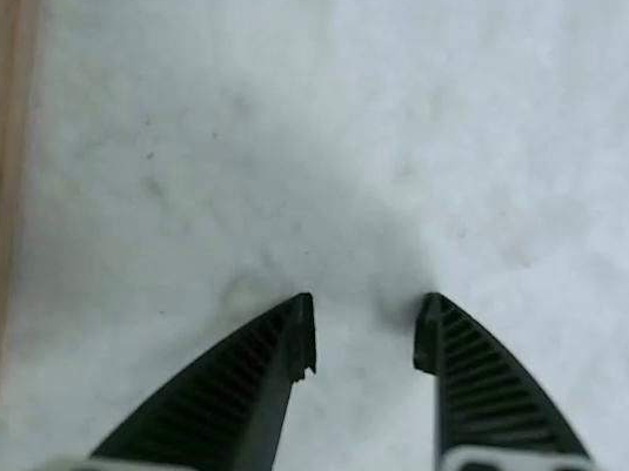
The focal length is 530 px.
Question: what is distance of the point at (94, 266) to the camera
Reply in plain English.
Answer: The camera is 12.4 cm from the point at (94, 266).

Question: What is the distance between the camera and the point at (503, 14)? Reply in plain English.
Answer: 10.8 cm or so.

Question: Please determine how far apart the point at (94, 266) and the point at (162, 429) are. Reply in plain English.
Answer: Approximately 5.1 cm.

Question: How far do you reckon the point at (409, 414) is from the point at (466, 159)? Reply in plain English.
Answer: About 6.7 cm, straight-line.

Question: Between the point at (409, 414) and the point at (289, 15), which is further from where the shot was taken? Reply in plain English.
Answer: The point at (409, 414) is further away.

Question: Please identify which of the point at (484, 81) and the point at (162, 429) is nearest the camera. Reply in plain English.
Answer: It looks like the point at (162, 429) is nearer.

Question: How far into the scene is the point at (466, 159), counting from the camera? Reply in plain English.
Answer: Somewhere near 11.7 cm.

